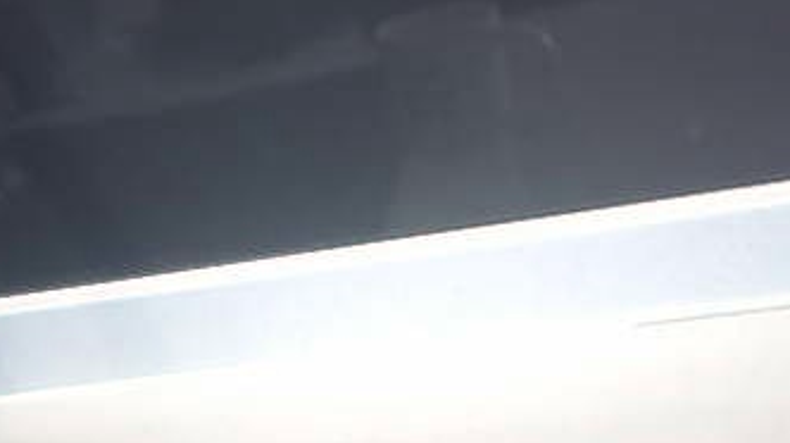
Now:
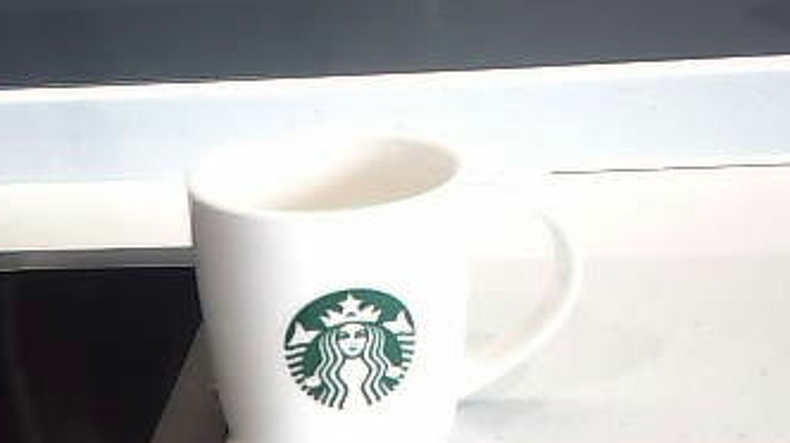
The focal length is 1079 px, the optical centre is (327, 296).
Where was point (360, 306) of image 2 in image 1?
out of view
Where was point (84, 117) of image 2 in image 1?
[123, 315]
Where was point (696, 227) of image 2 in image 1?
out of view
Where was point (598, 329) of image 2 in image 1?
out of view
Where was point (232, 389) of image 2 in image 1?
out of view
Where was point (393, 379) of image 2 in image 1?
out of view
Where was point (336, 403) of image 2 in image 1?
out of view
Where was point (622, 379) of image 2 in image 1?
out of view
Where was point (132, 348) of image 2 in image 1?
out of view
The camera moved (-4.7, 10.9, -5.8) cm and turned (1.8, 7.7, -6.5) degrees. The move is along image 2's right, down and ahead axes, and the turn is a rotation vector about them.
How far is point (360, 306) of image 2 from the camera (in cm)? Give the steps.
Match in image 1: out of view, so can't triangulate
Depth ≈ 30.5 cm
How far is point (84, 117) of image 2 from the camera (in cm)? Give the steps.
Match in image 1: (123, 315)
Lens distortion: small
Without the rotation = (123, 315) rotated by (-1.8, -7.7, 6.5) degrees = (-35, 318)
Parallax in y = 318 - 117 = 201 px
Pixels from centre = 318 - 296 = 22 px
Depth = (focal length · move down - pixels from centre · move ahead) / parallax = (1079 · 10.9 - 22 · (-5.8)) / 201 = (11761.1 - (-127.6)) / 201 = 11888.7 / 201 = 59.1 cm
